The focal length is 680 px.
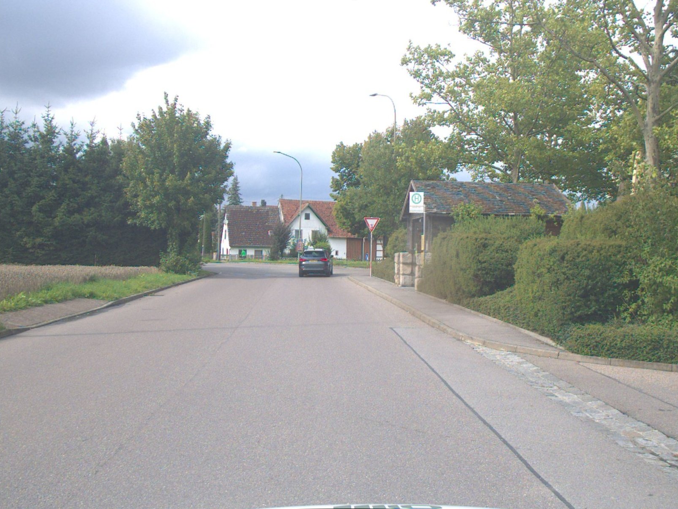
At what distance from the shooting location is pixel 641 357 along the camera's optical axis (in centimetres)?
918

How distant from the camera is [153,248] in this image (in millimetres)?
41819

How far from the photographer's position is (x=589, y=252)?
1010 cm

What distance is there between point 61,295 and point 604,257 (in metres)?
14.0

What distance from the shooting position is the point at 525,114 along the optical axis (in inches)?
1170

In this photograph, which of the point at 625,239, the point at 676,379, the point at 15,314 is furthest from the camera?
the point at 15,314

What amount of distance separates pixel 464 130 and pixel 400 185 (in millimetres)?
4331

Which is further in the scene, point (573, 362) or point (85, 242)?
point (85, 242)

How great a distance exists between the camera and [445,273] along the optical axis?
1850 centimetres

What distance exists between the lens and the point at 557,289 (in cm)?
1033

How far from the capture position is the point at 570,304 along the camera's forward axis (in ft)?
33.1

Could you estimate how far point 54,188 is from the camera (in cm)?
4089

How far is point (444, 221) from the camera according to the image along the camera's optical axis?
919 inches

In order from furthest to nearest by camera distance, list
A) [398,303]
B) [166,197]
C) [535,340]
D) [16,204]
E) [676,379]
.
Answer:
[16,204], [166,197], [398,303], [535,340], [676,379]

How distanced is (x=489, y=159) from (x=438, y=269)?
1413 cm

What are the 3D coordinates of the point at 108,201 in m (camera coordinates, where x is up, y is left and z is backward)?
(2.95, 13.52, -40.46)

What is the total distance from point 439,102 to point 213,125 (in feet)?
51.7

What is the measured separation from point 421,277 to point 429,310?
6657 millimetres

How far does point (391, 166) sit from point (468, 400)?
31.5m

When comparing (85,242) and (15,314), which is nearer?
(15,314)

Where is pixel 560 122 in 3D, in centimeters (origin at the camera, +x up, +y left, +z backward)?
(584, -1033, -3164)

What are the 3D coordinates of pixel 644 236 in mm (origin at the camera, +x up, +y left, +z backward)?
(247, -4289, -9522)

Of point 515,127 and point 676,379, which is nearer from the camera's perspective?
point 676,379
